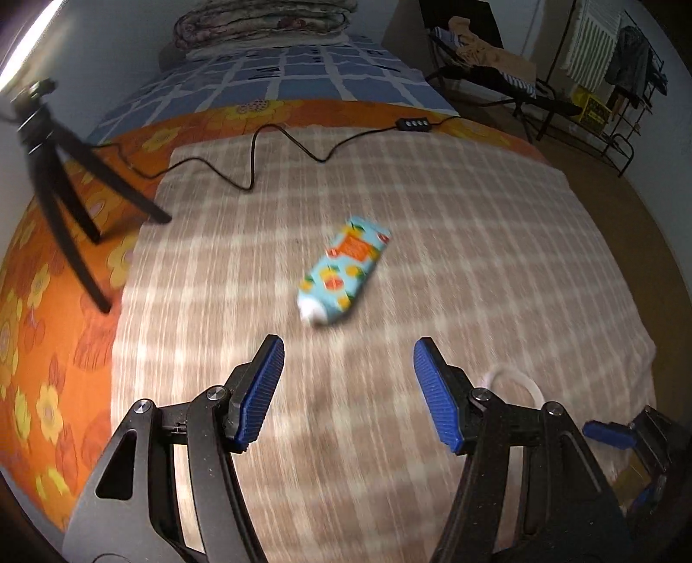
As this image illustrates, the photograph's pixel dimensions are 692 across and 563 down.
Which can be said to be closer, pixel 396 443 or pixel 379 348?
pixel 396 443

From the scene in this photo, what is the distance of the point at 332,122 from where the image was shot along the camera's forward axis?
0.338 metres

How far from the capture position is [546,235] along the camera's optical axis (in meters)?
0.266

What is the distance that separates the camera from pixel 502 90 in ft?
2.256

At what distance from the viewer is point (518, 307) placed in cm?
20.5

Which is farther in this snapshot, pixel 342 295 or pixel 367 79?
pixel 367 79

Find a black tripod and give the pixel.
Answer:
(56, 173)

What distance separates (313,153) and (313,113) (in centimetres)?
13.1

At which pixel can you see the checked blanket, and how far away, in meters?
(475, 259), 0.227 meters

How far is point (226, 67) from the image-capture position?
0.587 meters

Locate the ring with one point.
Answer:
(514, 376)

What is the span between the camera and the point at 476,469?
4.4 centimetres

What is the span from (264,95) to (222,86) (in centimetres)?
16.9

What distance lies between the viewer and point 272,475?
12.4 centimetres

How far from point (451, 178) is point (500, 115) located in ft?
5.410

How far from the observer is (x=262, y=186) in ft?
0.803

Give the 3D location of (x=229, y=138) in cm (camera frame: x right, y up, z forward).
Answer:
(-14.9, 17.1, 28.4)

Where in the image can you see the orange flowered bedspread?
(43, 346)

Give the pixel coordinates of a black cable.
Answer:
[293, 140]

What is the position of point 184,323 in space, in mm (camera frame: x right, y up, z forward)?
(-120, -37, 168)

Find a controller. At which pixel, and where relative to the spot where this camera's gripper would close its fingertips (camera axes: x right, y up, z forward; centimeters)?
(412, 124), offset (9.6, 24.9, 20.5)

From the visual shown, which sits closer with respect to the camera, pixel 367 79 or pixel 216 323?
pixel 216 323

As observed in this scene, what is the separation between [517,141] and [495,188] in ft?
0.961
